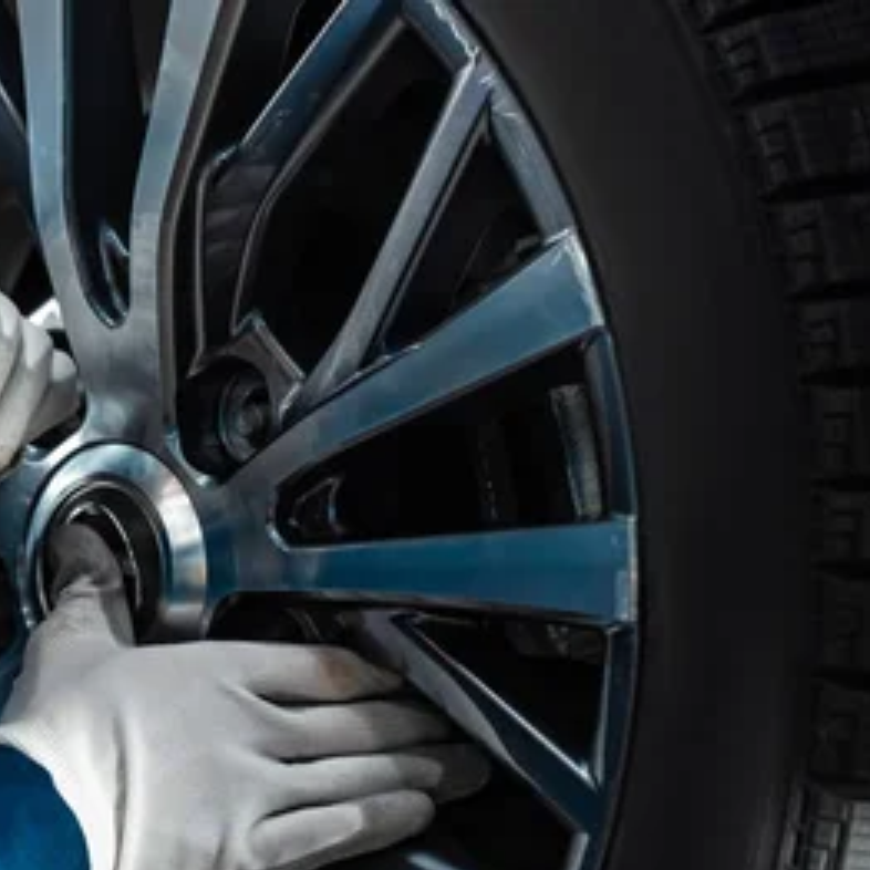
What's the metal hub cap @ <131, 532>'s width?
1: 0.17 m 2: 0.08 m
2
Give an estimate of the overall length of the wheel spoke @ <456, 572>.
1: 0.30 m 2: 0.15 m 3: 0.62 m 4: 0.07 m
2
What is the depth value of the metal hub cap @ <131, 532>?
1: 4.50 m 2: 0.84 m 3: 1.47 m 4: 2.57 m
3
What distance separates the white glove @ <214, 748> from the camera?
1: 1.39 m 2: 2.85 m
1
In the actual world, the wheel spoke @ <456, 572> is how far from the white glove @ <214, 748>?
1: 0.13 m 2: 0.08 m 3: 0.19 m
1
